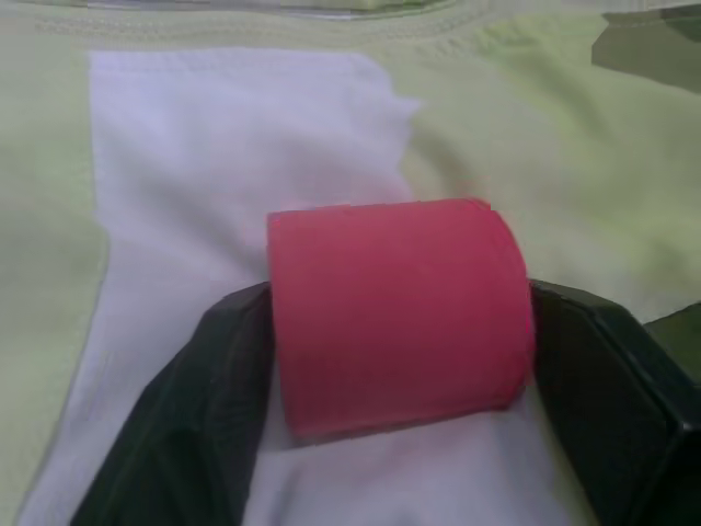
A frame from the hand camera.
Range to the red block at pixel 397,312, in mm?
78 millimeters
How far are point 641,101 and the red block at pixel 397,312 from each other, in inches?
4.4 inches
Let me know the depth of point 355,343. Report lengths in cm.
7.6 centimeters
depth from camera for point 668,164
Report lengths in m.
0.115 meters
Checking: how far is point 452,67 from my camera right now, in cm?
14.6 centimeters
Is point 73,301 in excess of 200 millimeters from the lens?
No
